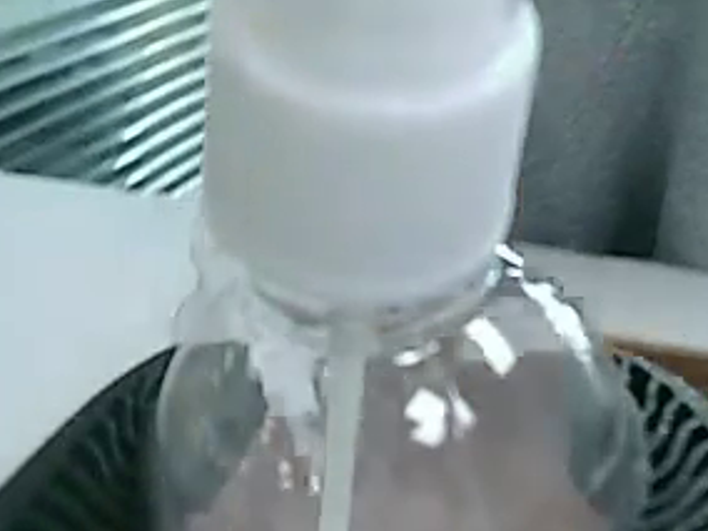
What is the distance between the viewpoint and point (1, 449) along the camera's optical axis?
0.462 meters

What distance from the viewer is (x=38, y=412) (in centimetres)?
48.3

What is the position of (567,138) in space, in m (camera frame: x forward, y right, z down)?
(0.567, 0.109, -0.065)

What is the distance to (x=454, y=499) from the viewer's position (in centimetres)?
10.3

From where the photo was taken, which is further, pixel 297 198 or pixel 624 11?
pixel 624 11

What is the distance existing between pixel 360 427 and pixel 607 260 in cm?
48.0

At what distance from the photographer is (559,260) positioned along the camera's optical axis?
570 millimetres

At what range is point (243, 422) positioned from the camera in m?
0.105

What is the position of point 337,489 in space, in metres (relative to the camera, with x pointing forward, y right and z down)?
(0.103, -0.001, 0.020)

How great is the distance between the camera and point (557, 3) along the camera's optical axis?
53.2cm

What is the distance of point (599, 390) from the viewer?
0.110 metres

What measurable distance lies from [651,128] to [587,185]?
0.165 feet

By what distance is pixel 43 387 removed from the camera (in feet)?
1.636

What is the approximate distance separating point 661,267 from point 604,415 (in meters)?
0.466

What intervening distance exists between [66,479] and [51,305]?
473 millimetres

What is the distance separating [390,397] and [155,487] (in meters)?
0.026

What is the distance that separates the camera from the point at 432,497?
103mm

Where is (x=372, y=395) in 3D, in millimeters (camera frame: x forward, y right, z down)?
(100, 2, 11)

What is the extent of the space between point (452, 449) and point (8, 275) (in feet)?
1.734
